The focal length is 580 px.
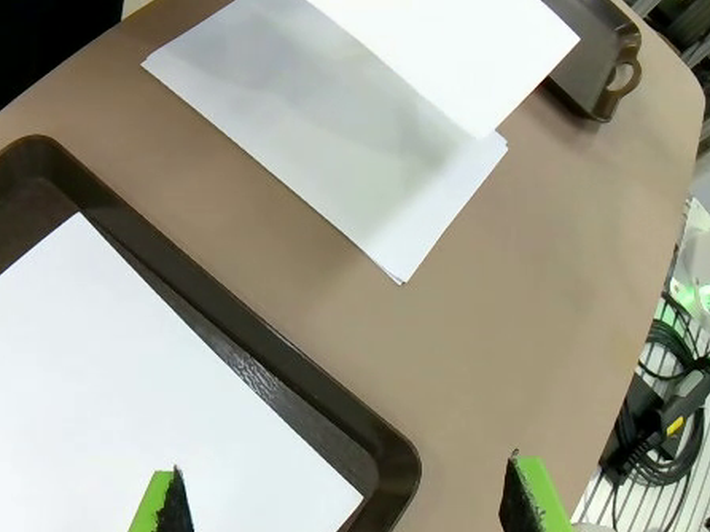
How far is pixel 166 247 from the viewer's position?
388mm

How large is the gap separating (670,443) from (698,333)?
216 mm

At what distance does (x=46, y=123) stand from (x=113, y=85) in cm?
6.7

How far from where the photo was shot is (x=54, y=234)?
37.9 cm

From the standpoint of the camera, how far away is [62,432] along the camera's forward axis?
0.336 meters

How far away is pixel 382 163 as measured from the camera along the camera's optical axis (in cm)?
51.1

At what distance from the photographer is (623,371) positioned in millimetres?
540

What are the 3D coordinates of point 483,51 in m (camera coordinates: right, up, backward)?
(0.090, 0.149, -0.377)

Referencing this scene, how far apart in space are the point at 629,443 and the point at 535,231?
33.9 centimetres

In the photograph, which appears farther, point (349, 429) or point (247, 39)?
point (247, 39)

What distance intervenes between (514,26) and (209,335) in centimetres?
32.1

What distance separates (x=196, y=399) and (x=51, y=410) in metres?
0.101

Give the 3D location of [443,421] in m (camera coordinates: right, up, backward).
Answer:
(0.072, -0.124, -0.447)

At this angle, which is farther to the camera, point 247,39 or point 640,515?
point 640,515

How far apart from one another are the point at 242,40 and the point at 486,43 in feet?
0.786

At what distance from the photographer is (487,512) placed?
433 millimetres

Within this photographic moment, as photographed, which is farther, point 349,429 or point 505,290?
point 505,290

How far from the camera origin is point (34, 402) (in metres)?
0.335

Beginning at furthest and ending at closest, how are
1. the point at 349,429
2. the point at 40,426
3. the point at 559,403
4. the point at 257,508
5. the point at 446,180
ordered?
the point at 446,180
the point at 559,403
the point at 349,429
the point at 257,508
the point at 40,426

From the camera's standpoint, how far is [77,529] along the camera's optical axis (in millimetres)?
316

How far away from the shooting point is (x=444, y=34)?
1.209 ft

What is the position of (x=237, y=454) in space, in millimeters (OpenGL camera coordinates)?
(-80, -130, -375)

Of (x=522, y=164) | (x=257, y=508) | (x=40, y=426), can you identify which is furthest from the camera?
(x=522, y=164)
